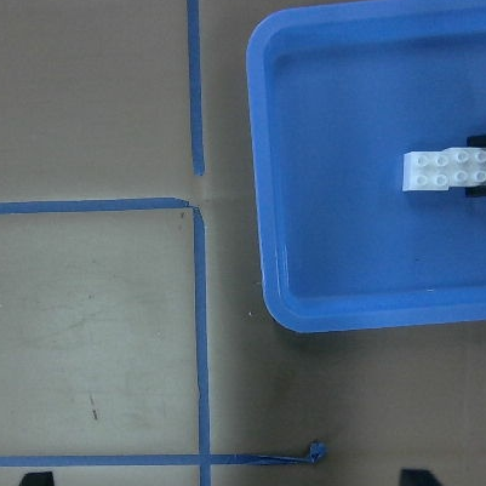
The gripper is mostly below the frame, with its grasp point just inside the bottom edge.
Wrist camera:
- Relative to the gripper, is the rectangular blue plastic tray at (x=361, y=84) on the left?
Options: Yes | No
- No
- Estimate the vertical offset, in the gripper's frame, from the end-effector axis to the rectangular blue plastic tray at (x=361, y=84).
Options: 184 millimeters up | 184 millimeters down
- 184 millimeters up
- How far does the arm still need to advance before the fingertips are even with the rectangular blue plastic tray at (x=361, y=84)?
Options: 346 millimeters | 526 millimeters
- 346 millimeters
